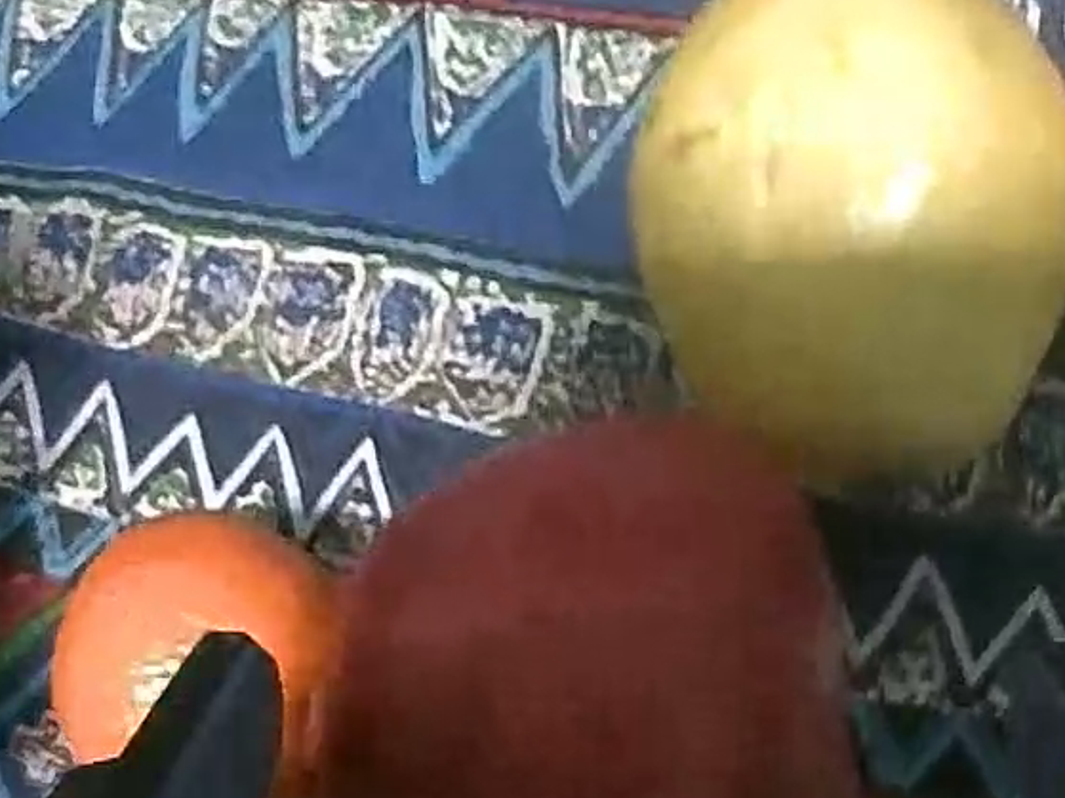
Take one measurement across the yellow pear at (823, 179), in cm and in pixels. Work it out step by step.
Real size ≈ 6.2 cm
Edge pixels: (660, 67), (1054, 338)
Size in the image = √((1054 − 660)² + (338 − 67)²) = 478 px
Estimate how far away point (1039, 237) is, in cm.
13.9
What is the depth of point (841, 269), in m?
0.139
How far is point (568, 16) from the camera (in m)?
0.212
